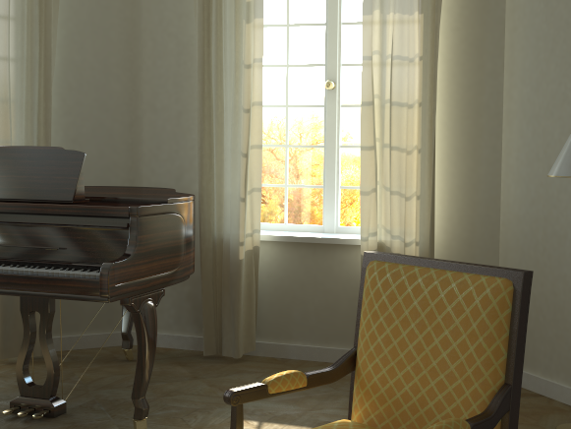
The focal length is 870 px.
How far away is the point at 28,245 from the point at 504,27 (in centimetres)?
314

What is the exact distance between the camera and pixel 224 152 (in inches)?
238

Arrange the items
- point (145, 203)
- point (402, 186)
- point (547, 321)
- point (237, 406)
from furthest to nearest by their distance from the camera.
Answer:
point (402, 186), point (547, 321), point (145, 203), point (237, 406)

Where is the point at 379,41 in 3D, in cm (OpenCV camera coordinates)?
(61, -112, 563)

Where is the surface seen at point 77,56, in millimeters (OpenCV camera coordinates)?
(-1463, -1113, 6271)

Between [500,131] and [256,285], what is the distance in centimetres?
194

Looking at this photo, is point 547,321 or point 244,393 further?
point 547,321

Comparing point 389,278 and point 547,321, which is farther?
point 547,321

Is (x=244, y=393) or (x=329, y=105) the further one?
(x=329, y=105)

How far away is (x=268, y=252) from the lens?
612 centimetres

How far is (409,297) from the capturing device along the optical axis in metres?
2.73

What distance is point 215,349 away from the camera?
240 inches

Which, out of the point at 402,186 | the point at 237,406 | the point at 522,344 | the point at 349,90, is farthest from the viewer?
the point at 349,90

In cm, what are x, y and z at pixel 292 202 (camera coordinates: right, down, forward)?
(5, -9, 637)

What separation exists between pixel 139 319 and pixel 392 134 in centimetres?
213

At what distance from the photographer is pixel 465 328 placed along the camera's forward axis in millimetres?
2550

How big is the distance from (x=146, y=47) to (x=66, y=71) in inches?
23.1

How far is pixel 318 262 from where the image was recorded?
599cm

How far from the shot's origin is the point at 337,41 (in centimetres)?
615

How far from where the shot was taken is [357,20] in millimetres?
6117

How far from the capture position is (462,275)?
261cm

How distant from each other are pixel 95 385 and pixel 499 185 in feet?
9.20

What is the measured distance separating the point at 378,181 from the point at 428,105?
1.97ft
